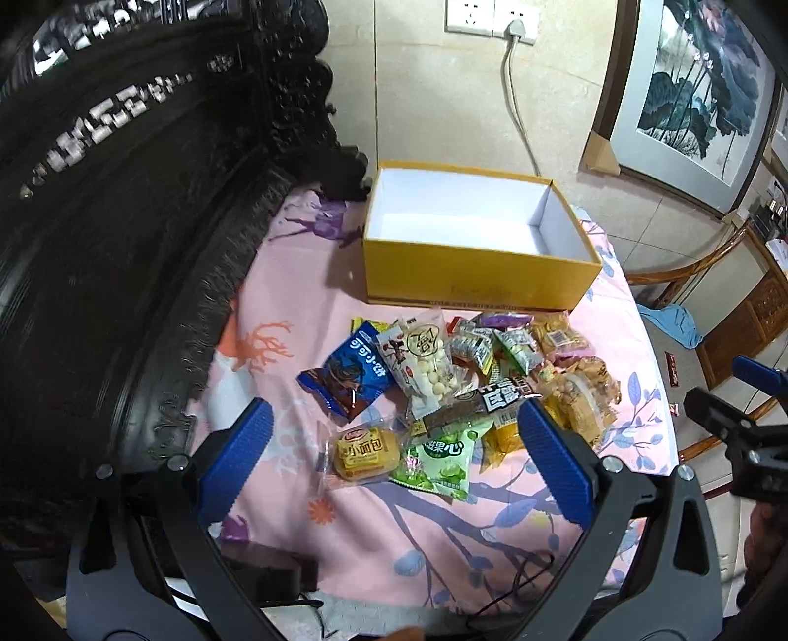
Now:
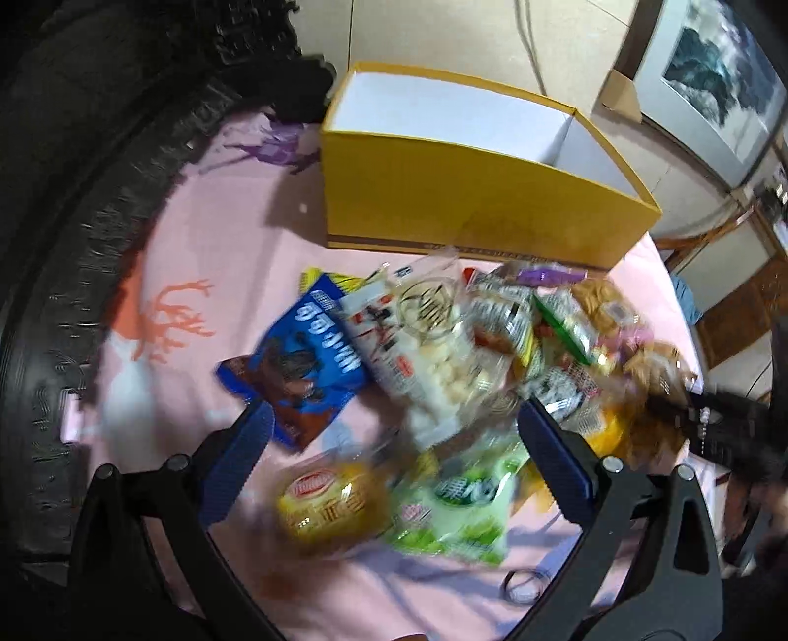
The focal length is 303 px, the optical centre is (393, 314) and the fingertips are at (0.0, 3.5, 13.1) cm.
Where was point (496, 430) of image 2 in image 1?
[463, 413]
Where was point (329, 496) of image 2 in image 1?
[363, 440]
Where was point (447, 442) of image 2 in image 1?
[432, 416]
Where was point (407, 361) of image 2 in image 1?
[410, 369]
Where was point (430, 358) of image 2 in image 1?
[423, 368]
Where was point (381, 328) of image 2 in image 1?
[397, 351]
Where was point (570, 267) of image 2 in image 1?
[525, 313]
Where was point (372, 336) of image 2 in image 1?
[392, 356]
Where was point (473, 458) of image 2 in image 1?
[449, 429]
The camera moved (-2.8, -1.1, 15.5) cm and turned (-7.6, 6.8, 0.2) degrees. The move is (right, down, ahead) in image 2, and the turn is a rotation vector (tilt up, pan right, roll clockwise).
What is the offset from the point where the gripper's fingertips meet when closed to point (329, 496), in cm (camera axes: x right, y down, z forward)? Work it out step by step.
In image 1: (363, 440)
Lens distortion: too large to triangulate
Depth ≈ 14.1 cm
Right of the camera ≈ -3.5 cm
Down from the camera ≈ 9.9 cm
Offset = (right, down, depth) - fingertips = (-3.5, 9.9, 14.1) - (0.0, 3.5, 13.1) = (-3.5, 6.4, 1.0) cm
Between the fingers? no
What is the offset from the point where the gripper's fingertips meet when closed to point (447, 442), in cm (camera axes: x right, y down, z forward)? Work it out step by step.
In image 1: (432, 416)
Lens distortion: small
Without the rotation = (432, 416) rotated by (7.6, -6.8, -0.2) degrees = (395, 372)
Disparity in y = 372 - 442 = -70 px
Pixels from centre = 372 - 314 = 58 px
Depth = (focal length × move down - pixels from centre × move ahead) / disparity = (303 × (-1.1) - 58 × 15.5) / (-70) = (-333.3 - 899) / (-70) = -1232.3 / (-70) = 17.6 cm
Right of the camera ≈ 3.4 cm
Down from the camera ≈ 8.1 cm
Offset = (right, down, depth) - fingertips = (3.4, 8.1, 17.6) - (0.0, 3.5, 13.1) = (3.4, 4.6, 4.5) cm
Between the fingers? no
